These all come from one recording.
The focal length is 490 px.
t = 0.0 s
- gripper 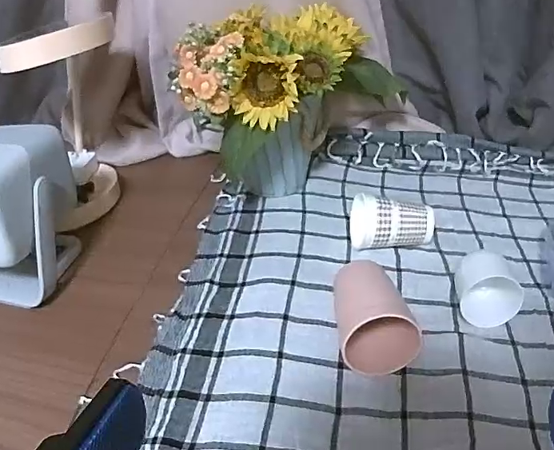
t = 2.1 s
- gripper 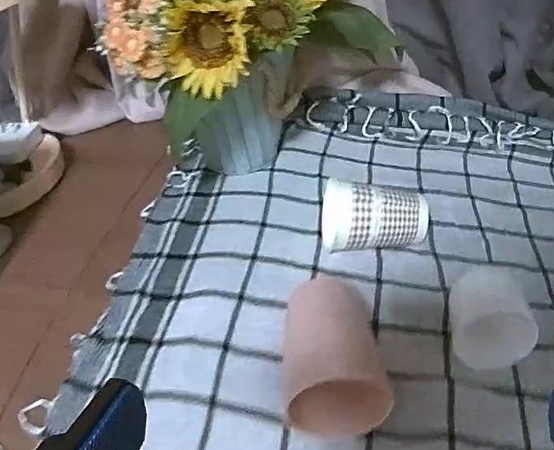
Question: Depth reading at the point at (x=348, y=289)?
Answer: 0.375 meters

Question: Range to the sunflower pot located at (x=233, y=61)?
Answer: 0.430 meters

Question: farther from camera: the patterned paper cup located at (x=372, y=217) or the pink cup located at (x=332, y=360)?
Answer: the patterned paper cup

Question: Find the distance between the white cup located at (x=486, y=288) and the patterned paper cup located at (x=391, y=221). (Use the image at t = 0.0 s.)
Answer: 0.151 meters

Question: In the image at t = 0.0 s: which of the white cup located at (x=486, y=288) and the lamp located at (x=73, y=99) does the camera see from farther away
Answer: the lamp

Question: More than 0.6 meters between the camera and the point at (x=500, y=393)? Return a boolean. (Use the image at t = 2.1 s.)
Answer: false

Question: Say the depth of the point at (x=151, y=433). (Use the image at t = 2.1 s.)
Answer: 0.338 meters

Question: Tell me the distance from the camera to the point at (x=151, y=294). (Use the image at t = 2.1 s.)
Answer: 0.449 meters

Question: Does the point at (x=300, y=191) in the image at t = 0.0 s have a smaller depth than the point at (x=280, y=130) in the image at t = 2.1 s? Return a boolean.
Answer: false

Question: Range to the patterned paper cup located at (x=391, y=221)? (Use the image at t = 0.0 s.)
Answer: 0.577 meters

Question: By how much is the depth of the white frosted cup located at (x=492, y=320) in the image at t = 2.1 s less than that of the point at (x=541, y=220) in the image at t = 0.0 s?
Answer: 0.317 meters

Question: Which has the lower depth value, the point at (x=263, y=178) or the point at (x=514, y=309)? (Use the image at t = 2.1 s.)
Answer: the point at (x=514, y=309)

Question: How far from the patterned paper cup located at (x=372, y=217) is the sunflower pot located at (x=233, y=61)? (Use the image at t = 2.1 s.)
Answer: 0.193 meters

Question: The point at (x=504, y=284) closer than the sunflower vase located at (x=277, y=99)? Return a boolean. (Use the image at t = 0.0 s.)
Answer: true

